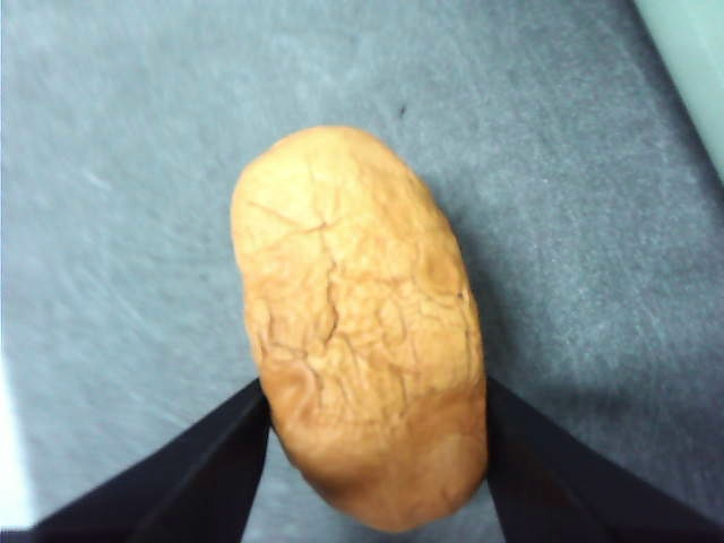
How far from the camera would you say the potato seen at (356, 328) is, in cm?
10.3cm

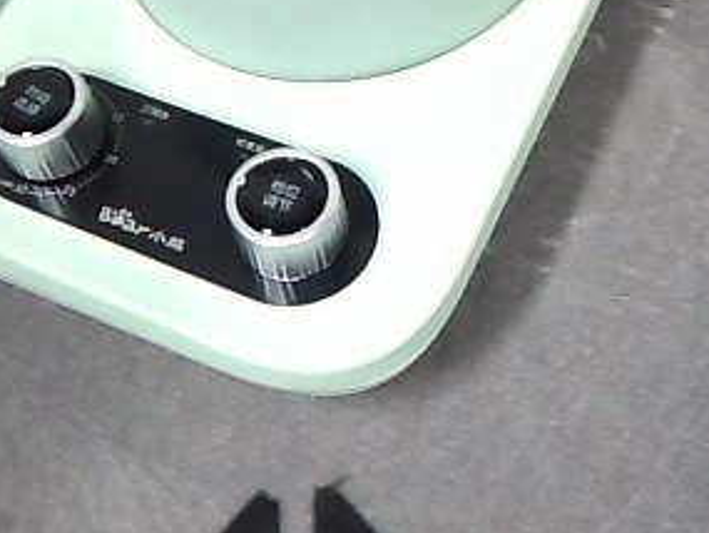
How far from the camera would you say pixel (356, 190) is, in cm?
33.3cm

